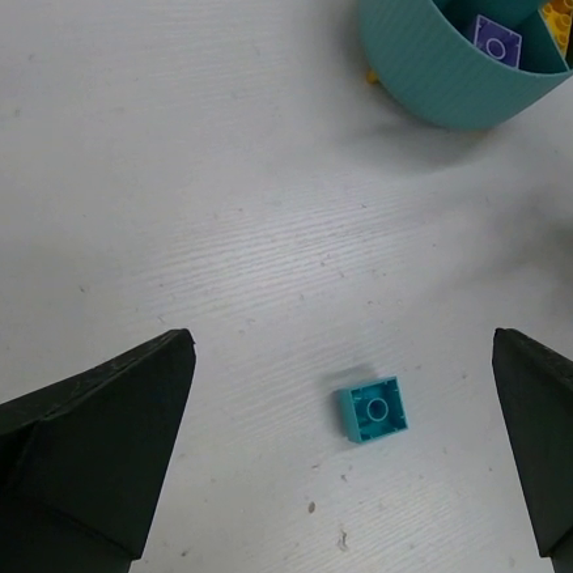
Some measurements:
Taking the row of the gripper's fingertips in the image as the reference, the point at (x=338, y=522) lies below it.
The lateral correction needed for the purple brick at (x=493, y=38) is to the right.
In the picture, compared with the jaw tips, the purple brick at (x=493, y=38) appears higher.
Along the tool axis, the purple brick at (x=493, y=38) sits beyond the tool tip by 22.1 cm.
